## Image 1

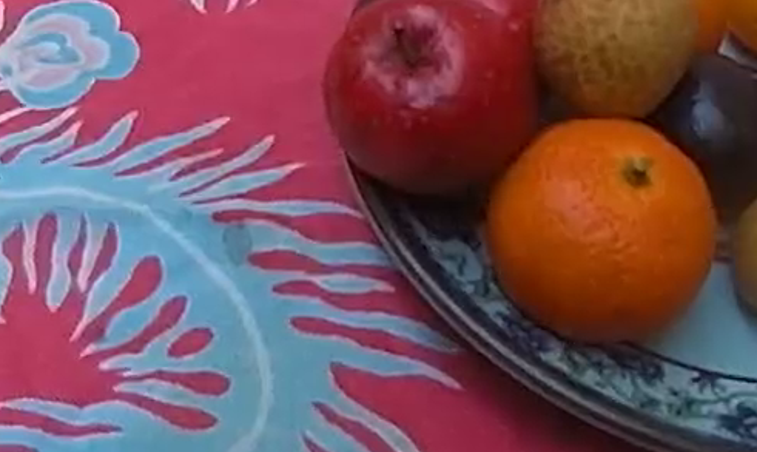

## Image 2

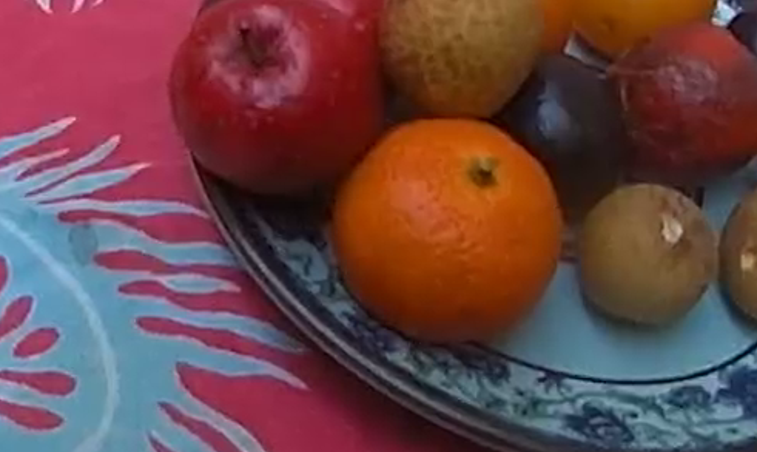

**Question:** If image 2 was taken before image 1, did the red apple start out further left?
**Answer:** Yes.

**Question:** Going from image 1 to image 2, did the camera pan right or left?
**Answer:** Right.

